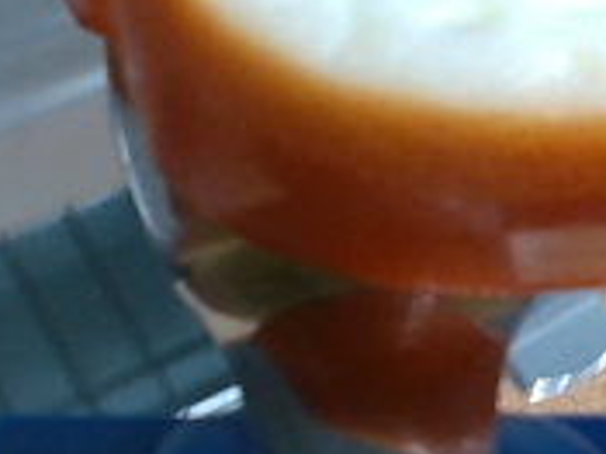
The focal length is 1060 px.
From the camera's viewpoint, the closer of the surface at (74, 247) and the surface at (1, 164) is the surface at (1, 164).
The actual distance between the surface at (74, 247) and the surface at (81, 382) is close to 1.4 inches.
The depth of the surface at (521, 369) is 11.0 inches.
